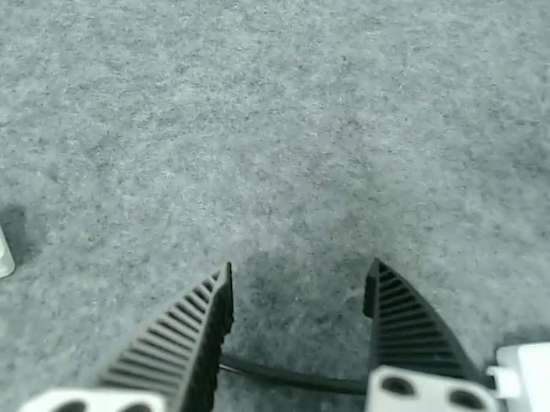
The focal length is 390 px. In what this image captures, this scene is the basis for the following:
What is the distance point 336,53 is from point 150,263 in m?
0.17

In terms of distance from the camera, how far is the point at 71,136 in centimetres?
20.2

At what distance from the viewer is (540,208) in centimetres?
20.8

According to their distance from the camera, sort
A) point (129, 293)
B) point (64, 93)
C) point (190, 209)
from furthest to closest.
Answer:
point (64, 93) → point (190, 209) → point (129, 293)

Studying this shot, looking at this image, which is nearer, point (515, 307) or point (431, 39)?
point (515, 307)

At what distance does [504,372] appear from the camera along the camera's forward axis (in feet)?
0.51

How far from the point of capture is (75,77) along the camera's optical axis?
221 mm

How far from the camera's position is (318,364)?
0.537ft

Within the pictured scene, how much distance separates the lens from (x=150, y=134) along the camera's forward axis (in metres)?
0.21

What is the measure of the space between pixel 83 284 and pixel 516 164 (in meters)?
0.23

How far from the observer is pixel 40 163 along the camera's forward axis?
19.4cm

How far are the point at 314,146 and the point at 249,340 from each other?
10.8cm

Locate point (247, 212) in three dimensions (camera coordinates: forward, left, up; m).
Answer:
(0.194, 0.013, -0.003)

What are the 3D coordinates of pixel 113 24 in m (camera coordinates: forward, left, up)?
(0.243, 0.100, 0.114)

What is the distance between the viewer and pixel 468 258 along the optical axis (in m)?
0.19

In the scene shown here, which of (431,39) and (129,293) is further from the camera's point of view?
(431,39)

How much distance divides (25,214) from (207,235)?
0.280 ft

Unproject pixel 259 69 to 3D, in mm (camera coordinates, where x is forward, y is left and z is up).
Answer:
(238, 8, 84)

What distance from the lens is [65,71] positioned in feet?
0.73

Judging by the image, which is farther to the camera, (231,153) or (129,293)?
(231,153)

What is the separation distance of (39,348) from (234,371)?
8.0 cm

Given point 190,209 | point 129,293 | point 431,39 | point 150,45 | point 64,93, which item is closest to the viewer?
point 129,293

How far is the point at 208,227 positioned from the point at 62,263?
6.6 centimetres
